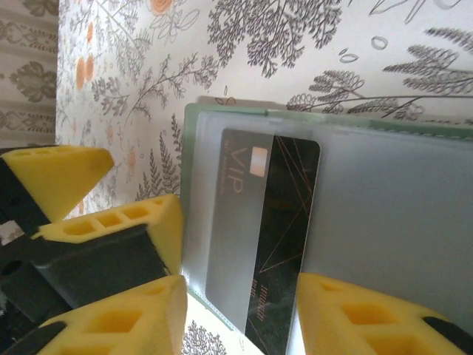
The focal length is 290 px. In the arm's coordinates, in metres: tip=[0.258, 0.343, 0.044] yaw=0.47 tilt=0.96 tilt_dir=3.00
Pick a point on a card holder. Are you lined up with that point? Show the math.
Card holder: at (384, 208)
Spot straight below the gripper: (289, 272)
Error right in the image: about 0.035 m
Error up in the image: about 0.025 m
Image right, in the arm's axes = (cos(yaw), sin(yaw)) = (cos(0.47), sin(0.47)) = (0.892, 0.453)
Image up, in the arm's axes = (-sin(yaw), cos(yaw)) = (-0.453, 0.892)
Move = error right * image right + error up * image up = 0.035 * (0.892, 0.453) + 0.025 * (-0.453, 0.892) = (0.020, 0.038) m
New position = tip + move = (0.258, 0.343) + (0.020, 0.038) = (0.278, 0.381) m
Distance to move = sqrt(0.020^2 + 0.038^2) = 0.043 m
Lined up (within 0.02 m)? 0.043 >= 0.02, so no
